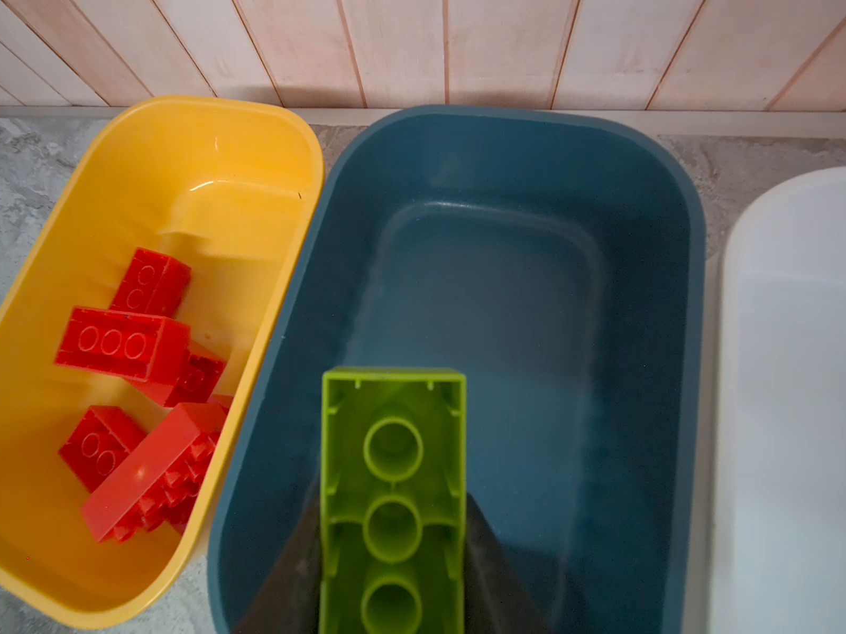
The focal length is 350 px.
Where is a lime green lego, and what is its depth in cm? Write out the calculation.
Position in the image: (392, 483)
Endpoints: (319, 501), (465, 502)
Span in the image = sqrt((465 - 319)^2 + (502 - 501)^2) = 146 px
Actual span ≈ 3.0 cm
Depth = focal length * actual span / span in the image = 350 * 3.0 / 146 = 7.2 cm
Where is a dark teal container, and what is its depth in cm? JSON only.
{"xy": [638, 307], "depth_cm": 18.0}
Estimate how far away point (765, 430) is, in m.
0.173
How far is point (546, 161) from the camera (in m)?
0.198
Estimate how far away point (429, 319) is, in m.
0.218
